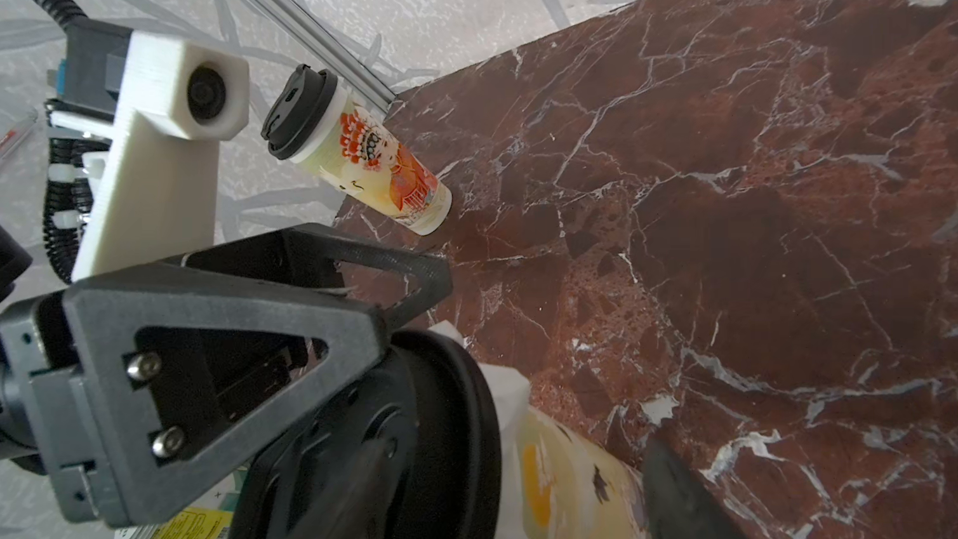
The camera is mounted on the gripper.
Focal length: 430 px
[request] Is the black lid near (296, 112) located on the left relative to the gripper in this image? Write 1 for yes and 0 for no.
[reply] 1
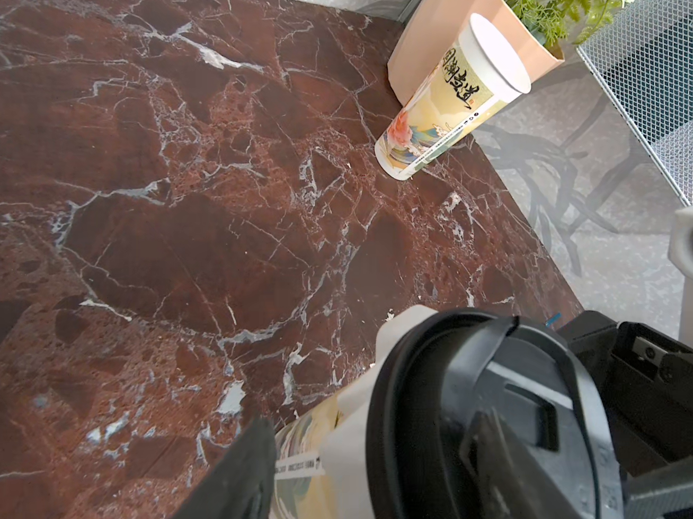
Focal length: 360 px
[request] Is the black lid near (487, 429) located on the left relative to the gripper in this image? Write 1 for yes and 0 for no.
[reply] 0
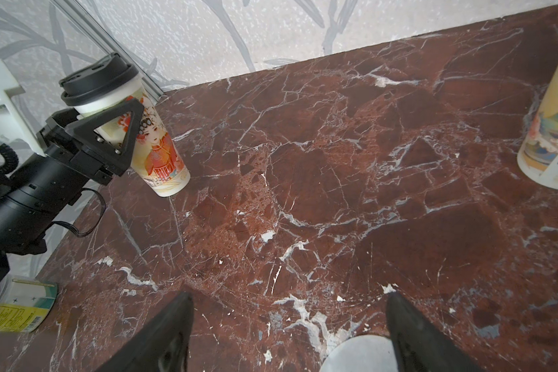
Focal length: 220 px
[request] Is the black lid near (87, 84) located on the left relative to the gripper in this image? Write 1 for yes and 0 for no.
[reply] 1
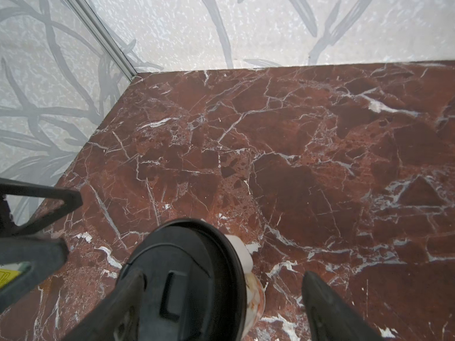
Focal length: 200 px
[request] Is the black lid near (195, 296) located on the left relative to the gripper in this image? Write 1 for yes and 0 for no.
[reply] 1
